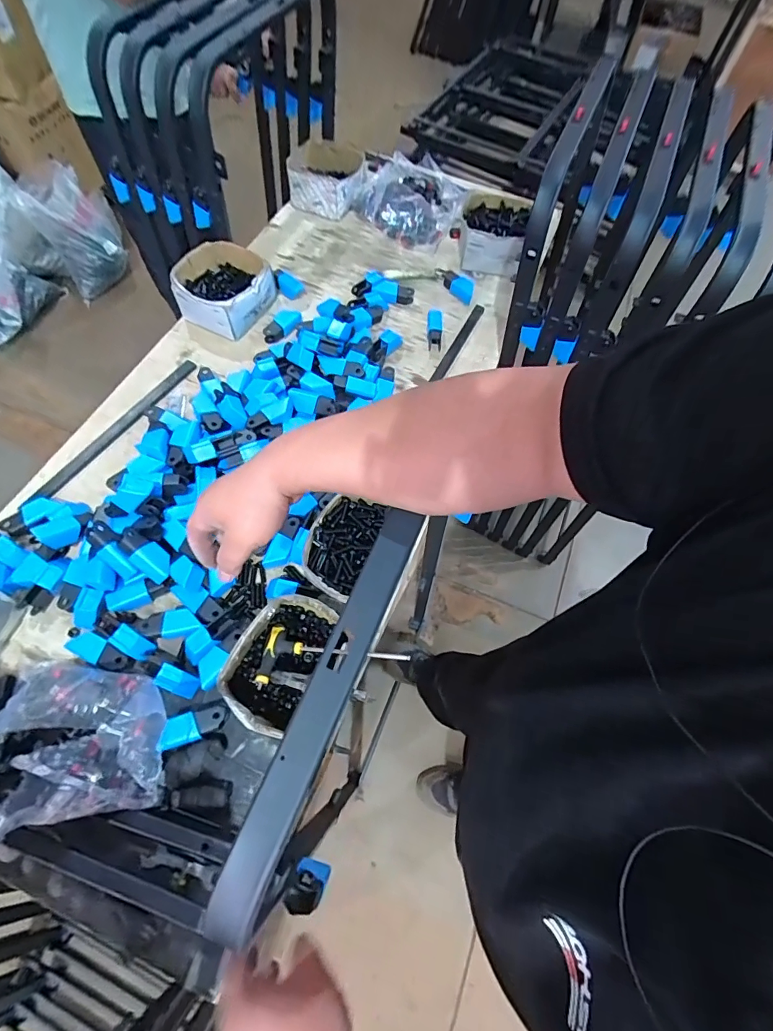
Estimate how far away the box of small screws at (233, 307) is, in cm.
86.4
